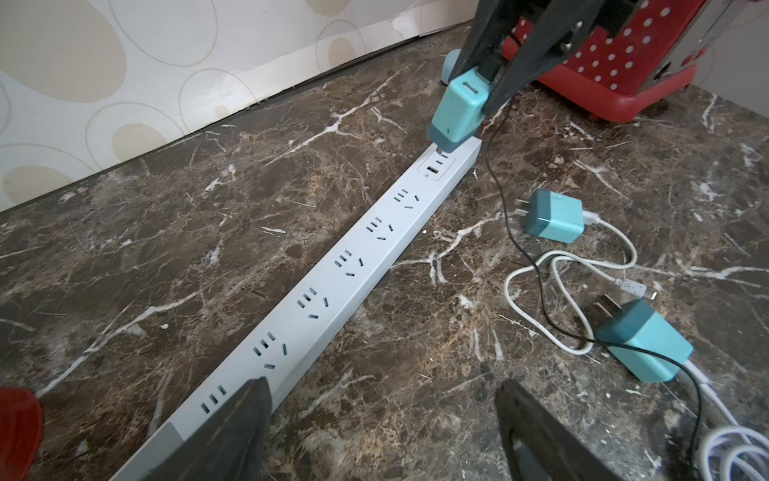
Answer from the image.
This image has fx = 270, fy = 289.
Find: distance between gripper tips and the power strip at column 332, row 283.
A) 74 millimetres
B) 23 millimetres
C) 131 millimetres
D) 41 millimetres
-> C) 131 millimetres
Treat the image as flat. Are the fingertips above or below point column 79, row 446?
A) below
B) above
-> B) above
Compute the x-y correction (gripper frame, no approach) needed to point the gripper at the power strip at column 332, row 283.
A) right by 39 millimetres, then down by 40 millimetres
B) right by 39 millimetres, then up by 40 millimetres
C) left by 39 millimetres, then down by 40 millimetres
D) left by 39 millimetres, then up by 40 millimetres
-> C) left by 39 millimetres, then down by 40 millimetres
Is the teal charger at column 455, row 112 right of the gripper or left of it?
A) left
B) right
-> B) right
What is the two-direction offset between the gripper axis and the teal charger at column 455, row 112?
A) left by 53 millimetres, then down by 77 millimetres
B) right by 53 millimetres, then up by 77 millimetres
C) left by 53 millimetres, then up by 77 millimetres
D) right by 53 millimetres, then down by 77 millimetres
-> B) right by 53 millimetres, then up by 77 millimetres
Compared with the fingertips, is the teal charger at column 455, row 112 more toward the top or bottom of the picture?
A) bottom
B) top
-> B) top
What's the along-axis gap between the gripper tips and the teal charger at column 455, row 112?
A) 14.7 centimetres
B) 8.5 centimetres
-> A) 14.7 centimetres
